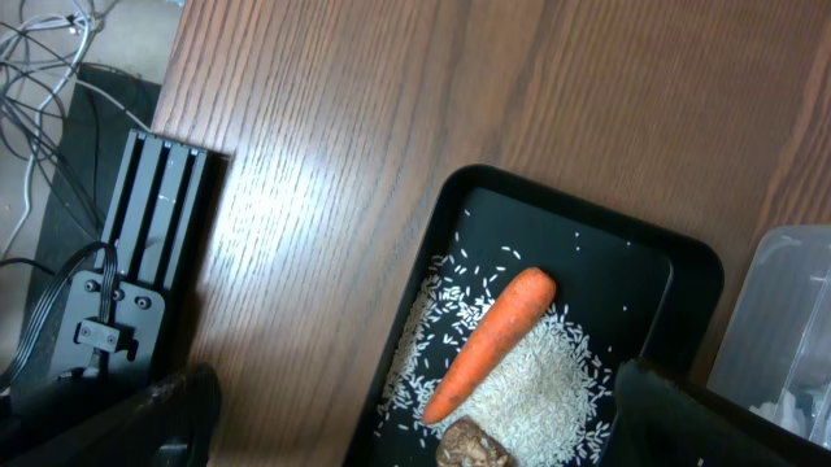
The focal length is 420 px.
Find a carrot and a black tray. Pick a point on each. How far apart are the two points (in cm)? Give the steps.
Carrot: at (517, 310), depth ≈ 27.7 cm
Black tray: at (639, 274), depth ≈ 29.8 cm
Offset in the image plane ≈ 9.5 cm
Depth offset = 29.8 - 27.7 = 2.1 cm
Total distance = sqrt(offset in the image plane^2 + depth offset^2) = sqrt(9.5^2 + 2.1^2) = 9.7 cm
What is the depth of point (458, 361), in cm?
29.3
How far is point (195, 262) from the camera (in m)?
0.312
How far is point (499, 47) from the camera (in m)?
0.295
